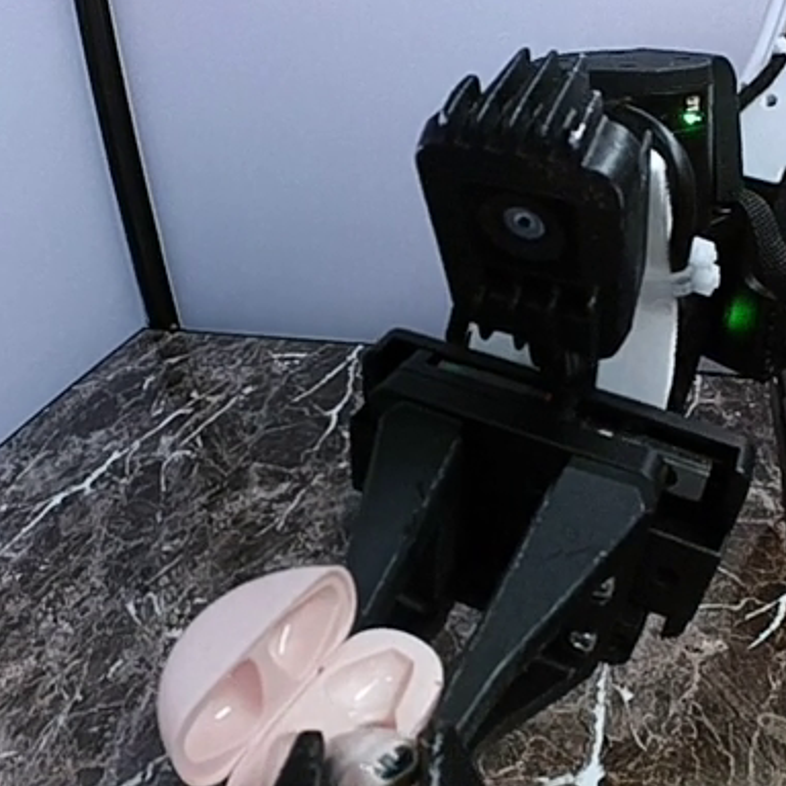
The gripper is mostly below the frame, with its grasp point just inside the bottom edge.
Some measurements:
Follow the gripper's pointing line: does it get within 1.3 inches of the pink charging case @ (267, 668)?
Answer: Yes
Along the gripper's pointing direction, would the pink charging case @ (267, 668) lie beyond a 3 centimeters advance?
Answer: No
